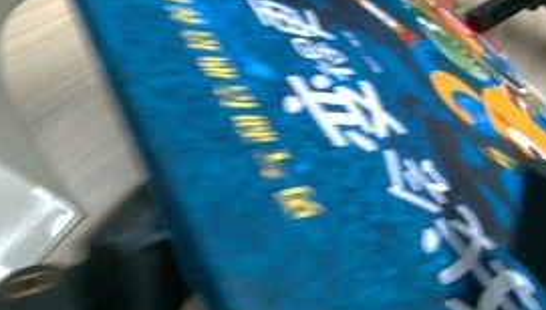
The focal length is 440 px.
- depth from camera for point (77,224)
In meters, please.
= 0.199
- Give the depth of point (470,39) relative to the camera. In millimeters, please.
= 301
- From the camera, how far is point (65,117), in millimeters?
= 231
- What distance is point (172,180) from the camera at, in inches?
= 3.0
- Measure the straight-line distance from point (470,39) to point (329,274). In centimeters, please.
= 28.0
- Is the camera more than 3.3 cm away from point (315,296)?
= yes
